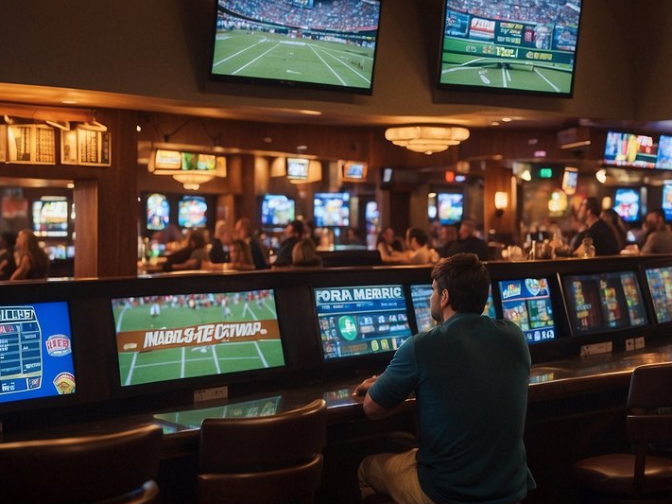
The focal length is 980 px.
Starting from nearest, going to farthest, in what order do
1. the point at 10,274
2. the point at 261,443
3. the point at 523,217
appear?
the point at 261,443, the point at 10,274, the point at 523,217

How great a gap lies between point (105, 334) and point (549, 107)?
19.3ft

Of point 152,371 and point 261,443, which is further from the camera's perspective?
point 152,371

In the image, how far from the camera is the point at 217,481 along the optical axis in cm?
273

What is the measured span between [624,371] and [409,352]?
143 centimetres

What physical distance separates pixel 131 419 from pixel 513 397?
1.33 m

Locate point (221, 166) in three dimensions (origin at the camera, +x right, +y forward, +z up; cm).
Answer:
(-158, 1386, 119)

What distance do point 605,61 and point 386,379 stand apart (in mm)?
6725

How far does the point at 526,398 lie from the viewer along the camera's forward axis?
329 cm

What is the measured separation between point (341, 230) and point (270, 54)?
1088cm

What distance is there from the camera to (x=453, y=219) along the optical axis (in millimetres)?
18922

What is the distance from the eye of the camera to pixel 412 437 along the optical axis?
3.57 m

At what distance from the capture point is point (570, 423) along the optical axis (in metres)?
4.52

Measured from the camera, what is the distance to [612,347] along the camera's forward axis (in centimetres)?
526

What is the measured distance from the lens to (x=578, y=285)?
5207 millimetres

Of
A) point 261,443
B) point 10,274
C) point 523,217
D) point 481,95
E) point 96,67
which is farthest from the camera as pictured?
point 523,217

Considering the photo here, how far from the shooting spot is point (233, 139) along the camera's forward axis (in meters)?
10.4

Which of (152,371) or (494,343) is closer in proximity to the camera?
(494,343)

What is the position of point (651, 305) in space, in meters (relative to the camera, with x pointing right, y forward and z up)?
(1.85, 5.63, -0.32)

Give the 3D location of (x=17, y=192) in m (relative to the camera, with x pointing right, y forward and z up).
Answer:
(-5.02, 16.06, 0.95)

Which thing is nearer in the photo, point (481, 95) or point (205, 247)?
point (481, 95)

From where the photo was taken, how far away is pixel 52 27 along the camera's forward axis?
21.3 feet

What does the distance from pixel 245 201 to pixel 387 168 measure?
2.53 metres
